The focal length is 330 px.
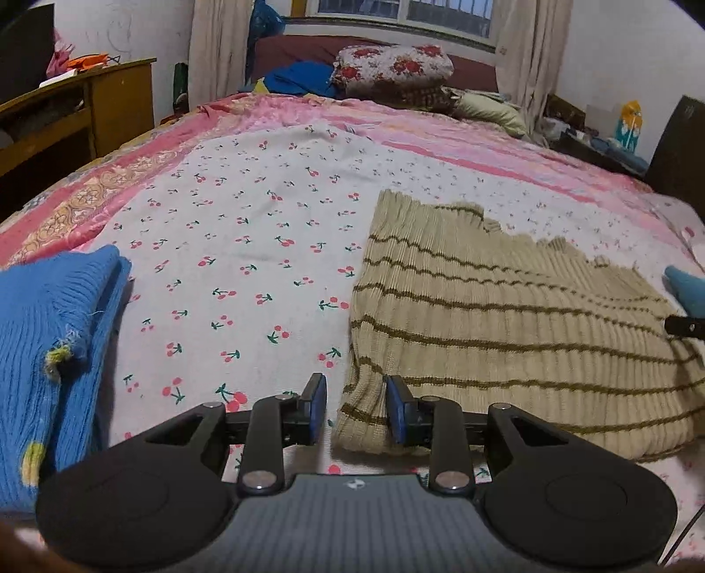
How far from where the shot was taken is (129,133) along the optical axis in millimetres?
897

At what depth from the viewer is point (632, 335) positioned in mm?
195

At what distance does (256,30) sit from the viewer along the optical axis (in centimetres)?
150.3

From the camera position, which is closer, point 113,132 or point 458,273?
point 458,273

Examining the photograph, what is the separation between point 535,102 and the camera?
1.551 metres

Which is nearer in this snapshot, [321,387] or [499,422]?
[499,422]

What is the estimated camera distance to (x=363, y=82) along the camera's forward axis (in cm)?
130.0

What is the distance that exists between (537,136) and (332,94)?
1284 mm

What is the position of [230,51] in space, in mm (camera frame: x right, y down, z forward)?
(-778, -1588, 1489)

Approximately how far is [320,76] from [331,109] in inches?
38.82

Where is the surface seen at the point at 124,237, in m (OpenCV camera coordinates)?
(-0.239, -0.070, 0.274)

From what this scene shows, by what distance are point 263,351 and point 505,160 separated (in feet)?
2.259

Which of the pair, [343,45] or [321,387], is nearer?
[321,387]

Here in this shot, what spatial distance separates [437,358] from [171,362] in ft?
0.508

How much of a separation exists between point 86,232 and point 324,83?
5.395ft

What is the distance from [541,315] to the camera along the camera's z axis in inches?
7.54

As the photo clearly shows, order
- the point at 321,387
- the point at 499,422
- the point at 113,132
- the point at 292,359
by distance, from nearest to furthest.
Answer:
the point at 499,422
the point at 321,387
the point at 292,359
the point at 113,132

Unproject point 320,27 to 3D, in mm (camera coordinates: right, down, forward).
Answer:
(-229, -1817, 1576)

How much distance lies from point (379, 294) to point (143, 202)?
1.019 feet

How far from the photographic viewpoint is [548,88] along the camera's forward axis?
1517mm

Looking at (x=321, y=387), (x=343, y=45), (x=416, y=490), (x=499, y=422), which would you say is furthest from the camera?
(x=343, y=45)

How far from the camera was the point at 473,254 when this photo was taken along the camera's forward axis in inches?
9.60

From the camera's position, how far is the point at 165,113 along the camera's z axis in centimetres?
166.3
